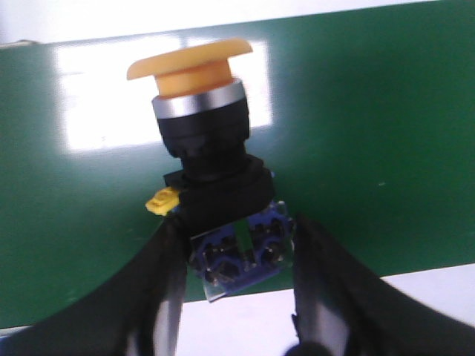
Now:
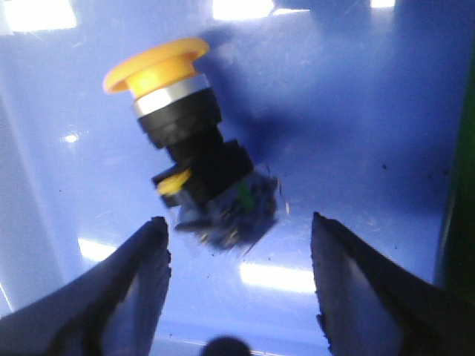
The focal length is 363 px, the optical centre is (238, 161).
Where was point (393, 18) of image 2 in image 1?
out of view
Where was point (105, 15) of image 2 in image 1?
out of view
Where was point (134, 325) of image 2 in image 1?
on the gripper
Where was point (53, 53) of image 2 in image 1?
out of view
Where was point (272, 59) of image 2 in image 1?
out of view
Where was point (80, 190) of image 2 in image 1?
out of view
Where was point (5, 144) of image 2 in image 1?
out of view
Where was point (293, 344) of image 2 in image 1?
out of view
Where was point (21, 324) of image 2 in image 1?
on the gripper
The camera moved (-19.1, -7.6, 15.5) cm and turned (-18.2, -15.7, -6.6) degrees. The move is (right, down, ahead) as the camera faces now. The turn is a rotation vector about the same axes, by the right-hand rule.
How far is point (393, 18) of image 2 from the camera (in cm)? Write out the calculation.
In image 1: out of view, so can't triangulate
Depth by eye ≈ 12.5 cm
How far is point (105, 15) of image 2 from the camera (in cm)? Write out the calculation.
In image 1: out of view, so can't triangulate
Depth by eye ≈ 15.2 cm
